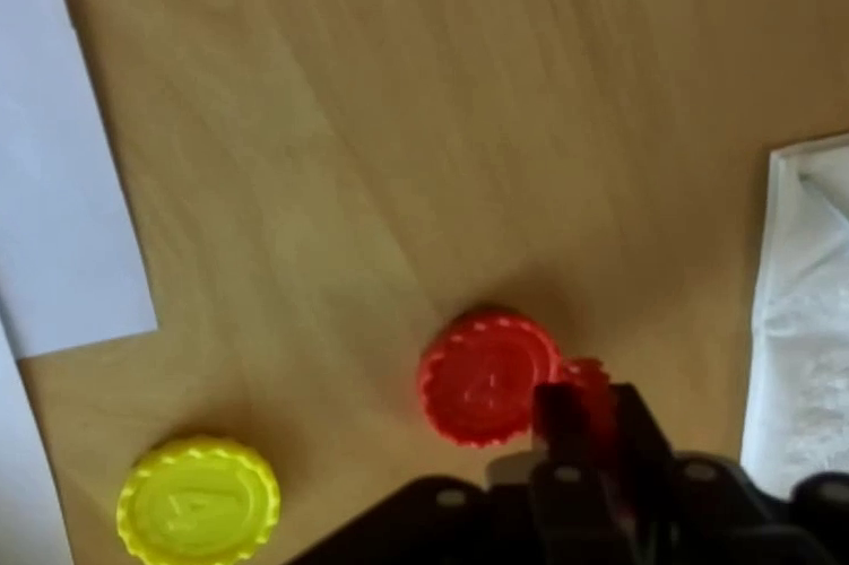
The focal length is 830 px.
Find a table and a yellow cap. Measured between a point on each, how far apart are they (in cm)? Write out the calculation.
Table: at (256, 153), depth ≈ 14.3 cm
Yellow cap: at (199, 504), depth ≈ 16.6 cm
Gap across the image ≈ 6.7 cm
Depth gap = 16.6 − 14.3 = 2.3 cm
Distance = √(gap across the image² + depth gap²) = √(6.7² + 2.3²) = 7.1 cm
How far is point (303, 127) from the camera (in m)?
0.143
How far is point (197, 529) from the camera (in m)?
0.169
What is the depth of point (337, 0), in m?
0.135
